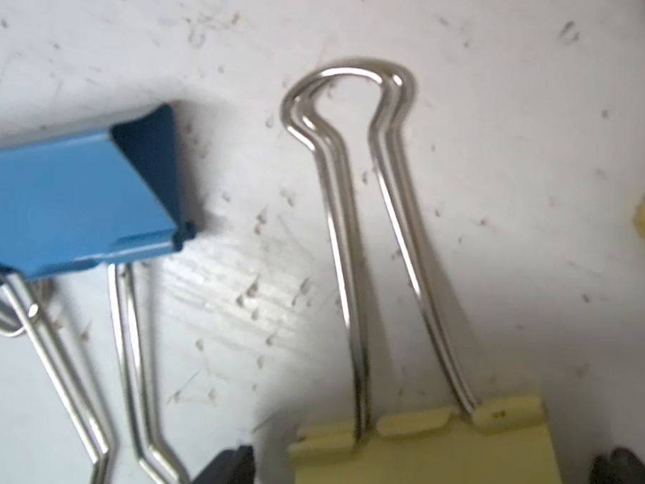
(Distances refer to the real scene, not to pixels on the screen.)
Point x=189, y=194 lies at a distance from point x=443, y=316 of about 0.056 m.
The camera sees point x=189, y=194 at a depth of 0.103 m.
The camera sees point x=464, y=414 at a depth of 0.092 m.
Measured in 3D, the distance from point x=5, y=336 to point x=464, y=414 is 0.098 m.
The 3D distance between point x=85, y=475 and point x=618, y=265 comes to 0.121 m.
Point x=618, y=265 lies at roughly 0.083 m from the camera.
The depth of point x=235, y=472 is 0.096 m.
